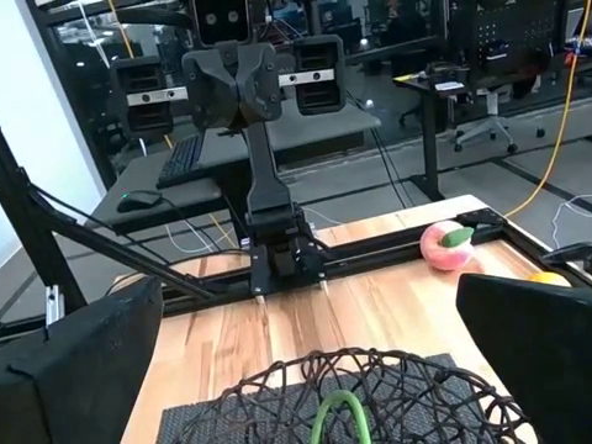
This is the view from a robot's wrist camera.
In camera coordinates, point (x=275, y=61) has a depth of 30.8 cm.
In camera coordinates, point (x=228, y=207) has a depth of 102.6 cm.
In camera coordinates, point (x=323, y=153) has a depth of 99.2 cm.
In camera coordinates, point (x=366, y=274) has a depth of 66.5 cm.
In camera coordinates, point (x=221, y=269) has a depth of 77.0 cm.
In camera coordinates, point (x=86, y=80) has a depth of 332.9 cm.
